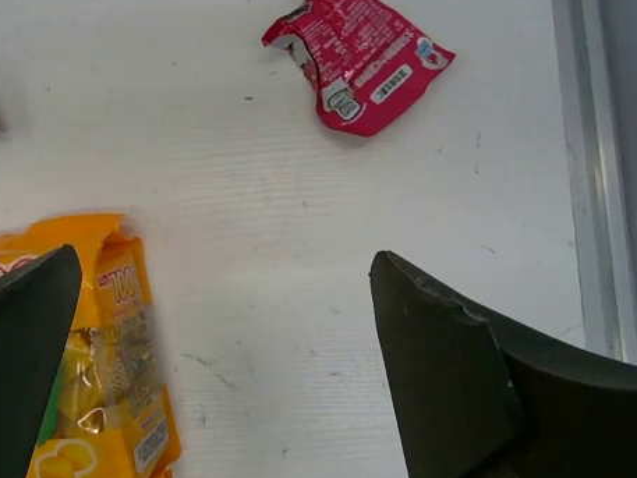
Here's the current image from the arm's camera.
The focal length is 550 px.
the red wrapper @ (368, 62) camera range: 325 mm
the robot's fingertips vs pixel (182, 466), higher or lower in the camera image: higher
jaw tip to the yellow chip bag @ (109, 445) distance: 156 mm
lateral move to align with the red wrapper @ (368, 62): right by 77 mm
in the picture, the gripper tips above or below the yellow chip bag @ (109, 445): above
